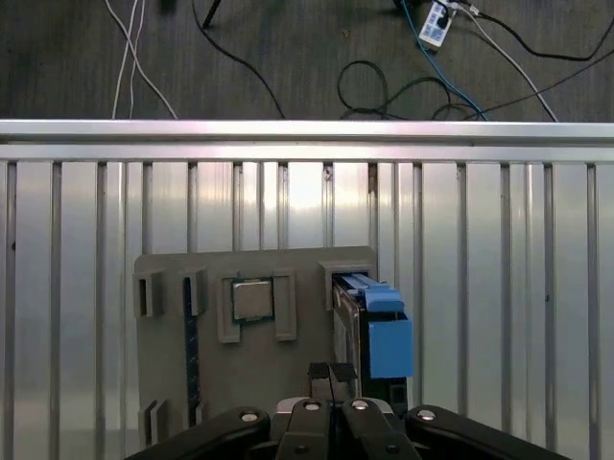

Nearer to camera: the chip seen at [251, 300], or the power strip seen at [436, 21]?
the chip
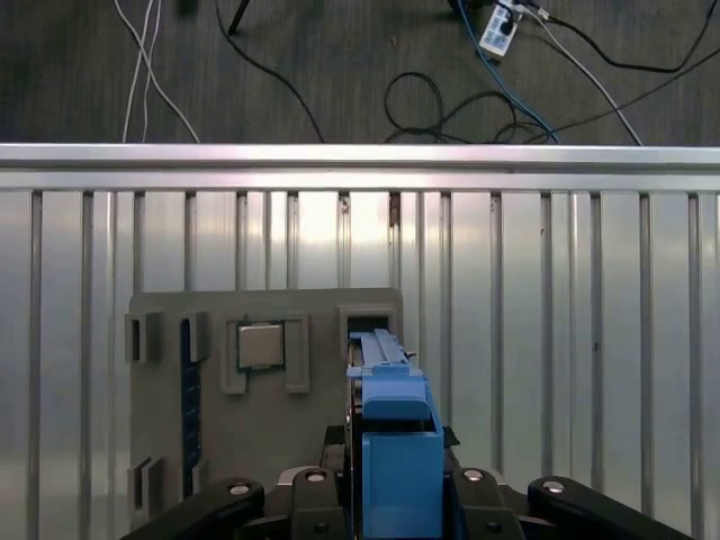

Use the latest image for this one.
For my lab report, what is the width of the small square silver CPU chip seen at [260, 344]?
about 0.032 m
